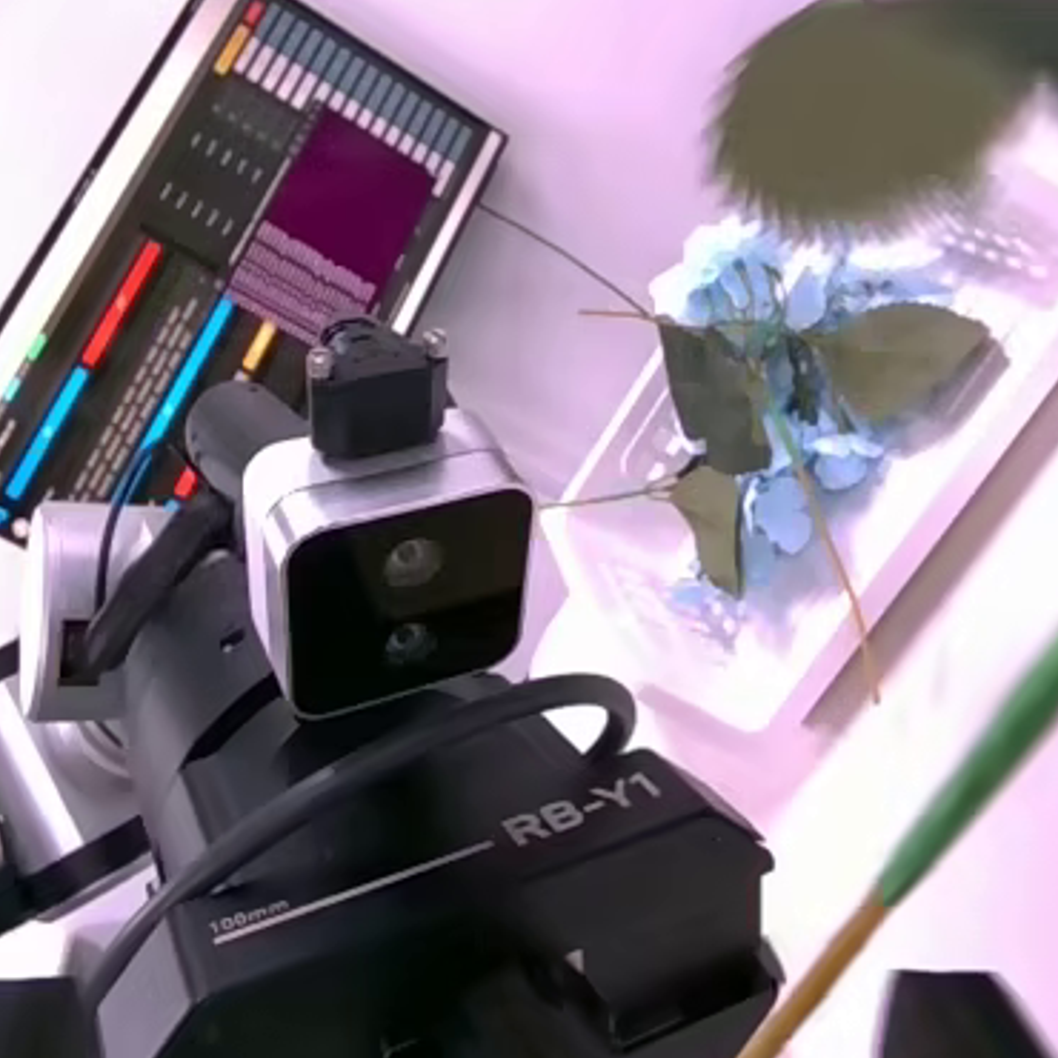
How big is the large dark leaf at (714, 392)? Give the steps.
Real span ~ 9.3 cm
Opposite edges: (702, 331), (731, 474)
Span in pixels = sqrt((731 - 702)**2 + (474 - 331)**2) = 146 px
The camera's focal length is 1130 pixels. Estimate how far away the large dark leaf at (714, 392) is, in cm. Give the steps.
Distance = focal length * real span / span in pixels = 1130 * 9.3 / 146 = 72.0 cm
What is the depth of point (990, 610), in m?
0.60
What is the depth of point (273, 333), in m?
2.01
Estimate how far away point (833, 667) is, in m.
0.65
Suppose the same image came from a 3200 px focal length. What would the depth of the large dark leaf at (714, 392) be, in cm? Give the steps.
Distance = focal length * real span / span in pixels = 3200 * 9.3 / 146 = 203.8 cm
